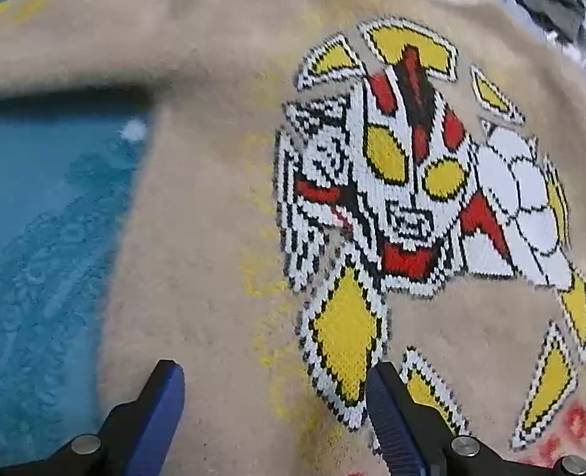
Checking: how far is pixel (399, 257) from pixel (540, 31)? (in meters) 0.316 m or so.
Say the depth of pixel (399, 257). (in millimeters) Around 164 mm.
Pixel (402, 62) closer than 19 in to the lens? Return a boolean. true
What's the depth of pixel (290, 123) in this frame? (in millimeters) Somewhere near 176 mm.
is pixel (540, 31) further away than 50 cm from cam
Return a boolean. false
